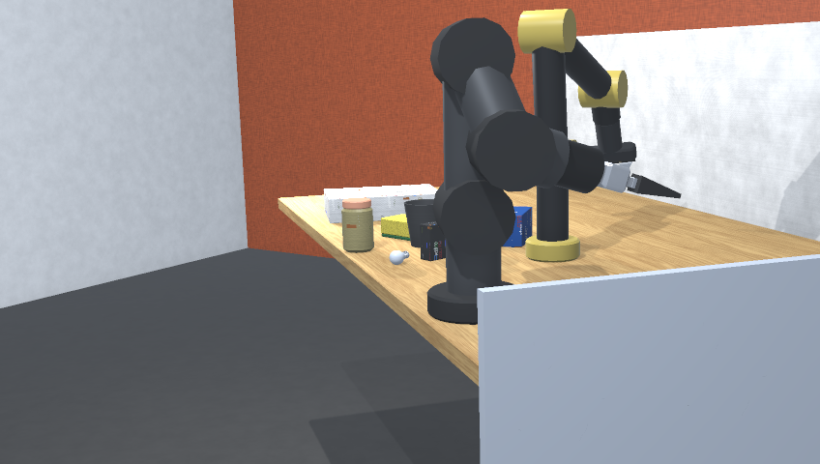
1. Estimate the extra distance from the camera to the jar at (357, 225) compared with the spot at (792, 382).
0.60 meters
2. Estimate the extra distance from the camera to the spot at (560, 191) compared with the spot at (487, 79).
0.44 meters
3. Estimate the extra distance from the camera to the spot at (49, 124) compared with the spot at (589, 177).
3.35 meters
4. Estimate the extra distance from the camera to the spot at (40, 141) compared with the spot at (430, 247).
2.85 meters
5. What's the as-the-crow-flies distance from the jar at (357, 225) to the spot at (430, 247)?
0.17 meters
6. how far away is the spot at (40, 141) from the spot at (589, 177)
3.88 meters
